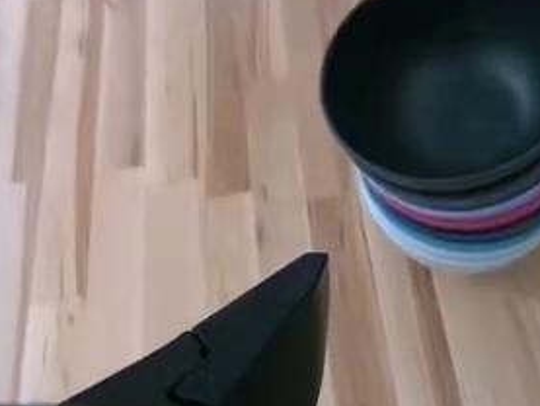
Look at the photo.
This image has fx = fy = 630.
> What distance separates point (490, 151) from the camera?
35.7 centimetres
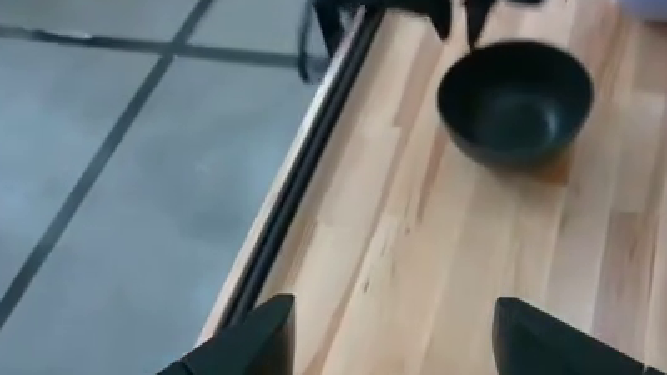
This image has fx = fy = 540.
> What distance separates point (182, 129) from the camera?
214.1 centimetres
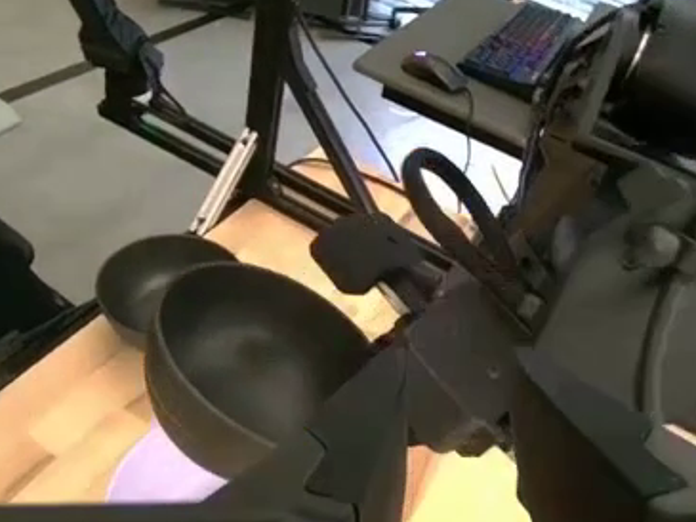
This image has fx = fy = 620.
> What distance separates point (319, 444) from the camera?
7.0 centimetres
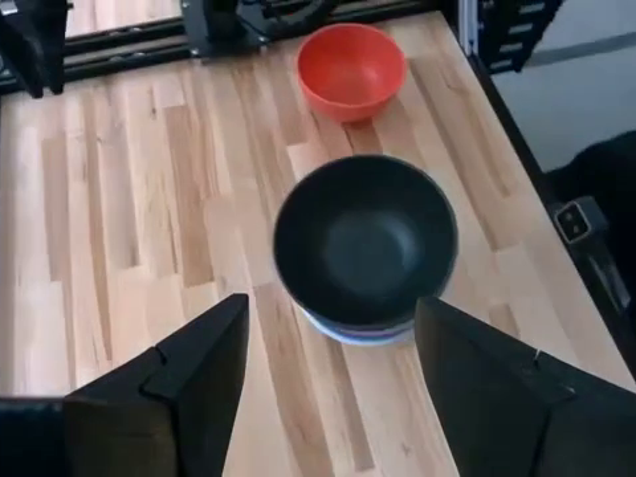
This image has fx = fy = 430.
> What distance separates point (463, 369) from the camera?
8.4 centimetres
